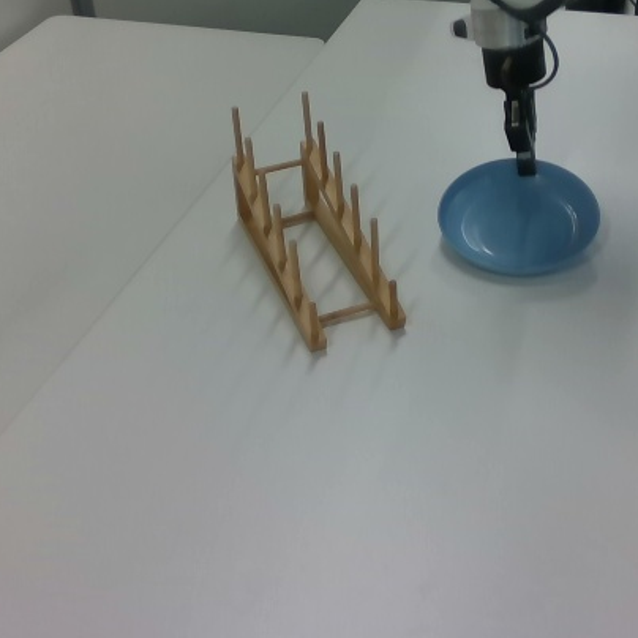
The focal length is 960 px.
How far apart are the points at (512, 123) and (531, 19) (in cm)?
16.7
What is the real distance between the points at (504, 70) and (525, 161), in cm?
13.4
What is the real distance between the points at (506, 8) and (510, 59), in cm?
15.2
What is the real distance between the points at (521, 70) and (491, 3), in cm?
9.1
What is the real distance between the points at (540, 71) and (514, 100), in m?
0.047
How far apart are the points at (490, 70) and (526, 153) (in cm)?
12.4
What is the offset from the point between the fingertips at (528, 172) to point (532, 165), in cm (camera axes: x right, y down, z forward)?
0.3, -0.9, -1.6
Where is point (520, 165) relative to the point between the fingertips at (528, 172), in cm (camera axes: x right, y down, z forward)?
-1.3, -0.9, -1.1
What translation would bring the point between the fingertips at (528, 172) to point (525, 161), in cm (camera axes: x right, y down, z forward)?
-0.9, -1.2, -2.2
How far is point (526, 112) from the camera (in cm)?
121.6
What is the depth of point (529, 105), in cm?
122.0
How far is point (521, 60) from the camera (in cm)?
118.1
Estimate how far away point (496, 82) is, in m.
1.207
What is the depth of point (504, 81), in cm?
119.8
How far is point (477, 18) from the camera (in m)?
1.178
